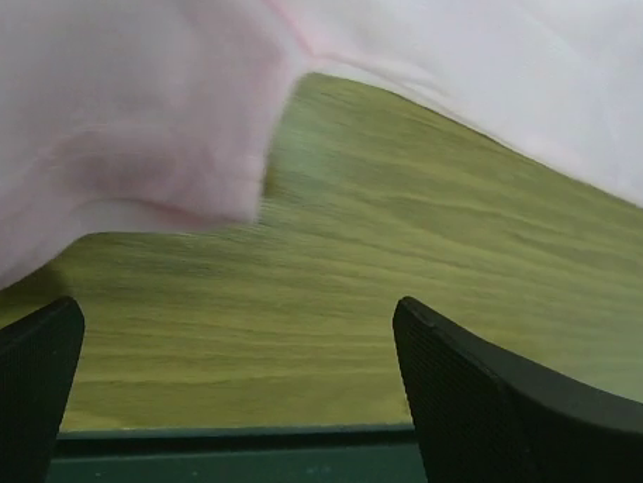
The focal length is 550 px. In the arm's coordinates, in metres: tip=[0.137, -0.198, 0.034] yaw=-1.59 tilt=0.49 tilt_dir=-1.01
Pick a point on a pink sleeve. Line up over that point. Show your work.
Pink sleeve: pixel (85, 110)
Spot straight below the gripper: (201, 260)
Gap right in the image ~ -0.026 m
Gap up in the image ~ 0.053 m
Image right, in the arm's axes = (cos(yaw), sin(yaw)) = (cos(-1.59), sin(-1.59)) = (-0.019, -1.000)
Image up, in the arm's axes = (-sin(yaw), cos(yaw)) = (1.000, -0.019)
Move = gap right * image right + gap up * image up = -0.026 * (-0.019, -1.000) + 0.053 * (1.000, -0.019) = (0.053, 0.025) m
Goal = tip + move = (0.137, -0.198) + (0.053, 0.025) = (0.190, -0.173) m
Distance to move = sqrt(0.053**2 + 0.025**2) = 0.059 m
Lined up to begin with (within 0.02 m)? 0.059 >= 0.02, so no
